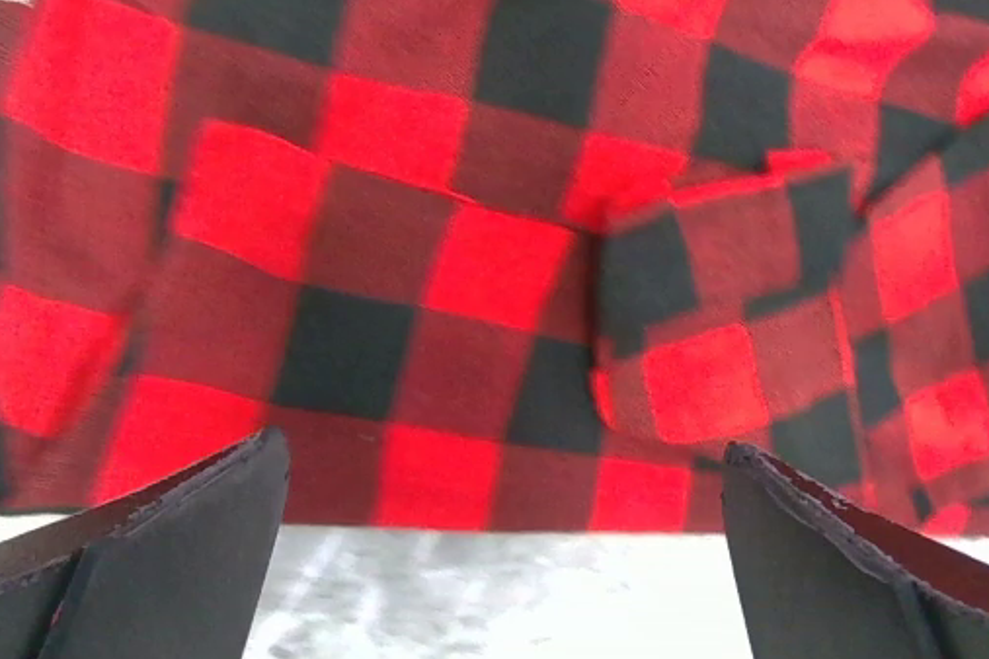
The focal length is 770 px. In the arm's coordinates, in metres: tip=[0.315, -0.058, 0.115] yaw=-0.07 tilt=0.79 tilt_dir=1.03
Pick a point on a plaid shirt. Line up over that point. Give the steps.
Plaid shirt: pixel (523, 197)
Going straight down, the gripper lands at: (383, 362)
Offset right in the image ≈ 0.046 m
Offset up in the image ≈ 0.050 m
Image right, in the arm's axes = (cos(yaw), sin(yaw)) = (cos(-0.07), sin(-0.07)) = (0.998, -0.070)
Image up, in the arm's axes = (-sin(yaw), cos(yaw)) = (0.070, 0.998)
Move = offset right × image right + offset up × image up = 0.046 × (0.998, -0.070) + 0.050 × (0.070, 0.998) = (0.049, 0.047) m
Target = tip + move = (0.315, -0.058) + (0.049, 0.047) = (0.364, -0.011) m
Length of the move = √(0.049² + 0.047²) = 0.068 m
Already lined up (within 0.02 m)? 0.068 ≥ 0.02, so no
